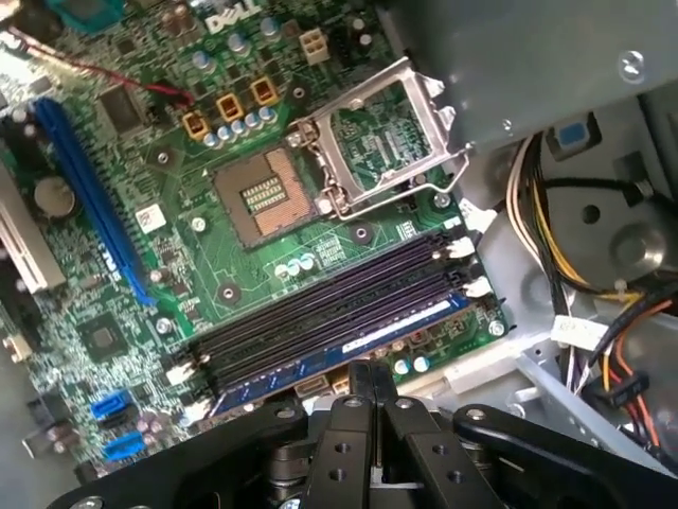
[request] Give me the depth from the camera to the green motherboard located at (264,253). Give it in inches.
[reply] Roughly 8.3 inches.
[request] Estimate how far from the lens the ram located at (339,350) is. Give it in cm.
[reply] Roughly 19.7 centimeters.
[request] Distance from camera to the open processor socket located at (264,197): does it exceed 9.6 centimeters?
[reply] Yes.
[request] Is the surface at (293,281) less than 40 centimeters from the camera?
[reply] Yes.
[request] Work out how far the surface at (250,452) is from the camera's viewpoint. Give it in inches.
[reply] Roughly 3.9 inches.
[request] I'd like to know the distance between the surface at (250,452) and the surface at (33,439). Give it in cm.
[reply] Roughly 18.0 centimeters.
